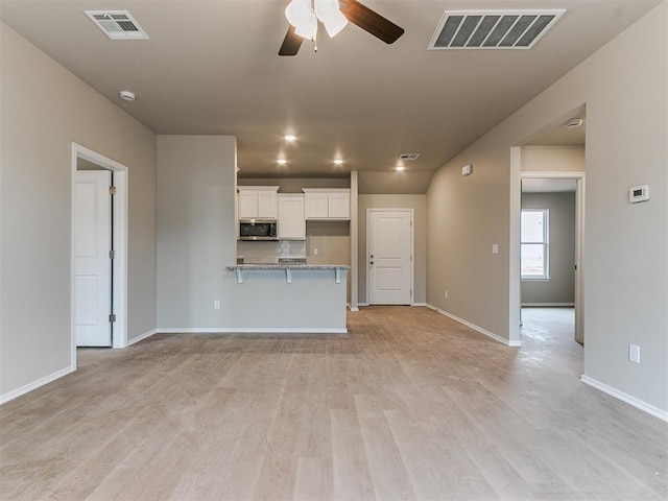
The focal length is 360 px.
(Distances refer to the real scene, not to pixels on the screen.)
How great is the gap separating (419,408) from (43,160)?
3.52m

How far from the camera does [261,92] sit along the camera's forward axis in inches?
141

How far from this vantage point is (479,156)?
16.7 feet

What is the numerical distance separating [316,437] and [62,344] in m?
2.53

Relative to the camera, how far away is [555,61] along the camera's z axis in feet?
9.84

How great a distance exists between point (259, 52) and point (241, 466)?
288cm

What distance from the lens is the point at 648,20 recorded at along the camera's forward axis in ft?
7.95

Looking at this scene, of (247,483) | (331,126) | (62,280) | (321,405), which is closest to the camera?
(247,483)

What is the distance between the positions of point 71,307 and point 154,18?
2.54m

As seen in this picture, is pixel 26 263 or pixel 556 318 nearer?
pixel 26 263

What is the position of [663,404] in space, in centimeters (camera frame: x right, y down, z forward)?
(215, 100, 234)

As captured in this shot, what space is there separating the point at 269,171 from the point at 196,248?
2.57 m

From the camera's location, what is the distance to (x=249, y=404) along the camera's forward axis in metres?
2.57

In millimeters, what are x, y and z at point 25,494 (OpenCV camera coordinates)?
(-1370, 1083, 1594)

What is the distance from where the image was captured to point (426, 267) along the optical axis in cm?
773

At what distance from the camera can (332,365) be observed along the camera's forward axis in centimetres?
348

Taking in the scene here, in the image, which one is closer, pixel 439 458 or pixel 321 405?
pixel 439 458

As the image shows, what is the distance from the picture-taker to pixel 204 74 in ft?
10.6

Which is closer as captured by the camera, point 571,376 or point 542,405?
point 542,405

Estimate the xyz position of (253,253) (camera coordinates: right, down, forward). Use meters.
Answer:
(-1.65, 0.05, 7.34)

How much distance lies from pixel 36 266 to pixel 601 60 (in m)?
4.78

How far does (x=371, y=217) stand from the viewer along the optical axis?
776cm

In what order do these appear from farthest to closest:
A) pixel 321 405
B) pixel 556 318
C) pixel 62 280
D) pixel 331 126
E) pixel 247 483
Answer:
pixel 556 318
pixel 331 126
pixel 62 280
pixel 321 405
pixel 247 483
